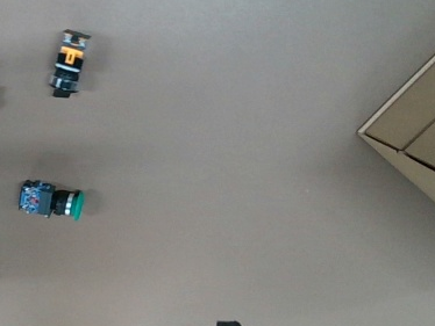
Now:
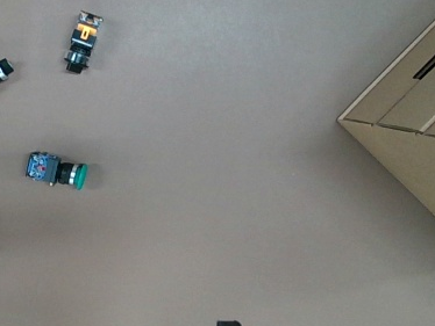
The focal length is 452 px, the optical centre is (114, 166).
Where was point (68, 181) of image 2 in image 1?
[63, 212]
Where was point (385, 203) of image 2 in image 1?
[408, 216]
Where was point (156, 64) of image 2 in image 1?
[153, 81]
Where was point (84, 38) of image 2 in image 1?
[69, 63]
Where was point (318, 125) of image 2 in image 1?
[335, 139]
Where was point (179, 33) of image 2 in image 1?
[177, 45]
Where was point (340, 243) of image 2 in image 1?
[357, 257]
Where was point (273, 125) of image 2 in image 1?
[286, 141]
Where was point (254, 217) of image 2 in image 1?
[264, 236]
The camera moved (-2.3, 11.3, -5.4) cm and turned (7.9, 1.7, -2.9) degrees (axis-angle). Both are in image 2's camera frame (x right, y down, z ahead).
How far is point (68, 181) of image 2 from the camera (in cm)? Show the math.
Same point in image 1: (63, 212)
Lens distortion: small
With the camera's turn undone = (63, 212) rotated by (-7.9, -1.7, 2.9) degrees = (44, 273)
Shift in y = 273 - 181 = 92 px
Pixels from centre = 273 - 166 = 107 px
Depth = (focal length · move down - pixels from centre · move ahead) / shift = (452 · 11.3 - 107 · (-5.4)) / 92 = (5107.6 - (-577.8)) / 92 = 5685.4 / 92 = 61.8 cm
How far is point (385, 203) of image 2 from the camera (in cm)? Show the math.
Same point in image 1: (408, 216)
Lens distortion: small
With the camera's turn undone = (408, 216) rotated by (-7.9, -1.7, 2.9) degrees = (392, 294)
Shift in y = 294 - 203 = 91 px
Pixels from centre = 294 - 166 = 128 px
Depth = (focal length · move down - pixels from centre · move ahead) / shift = (452 · 11.3 - 128 · (-5.4)) / 91 = (5107.6 - (-691.2)) / 91 = 5798.8 / 91 = 63.7 cm
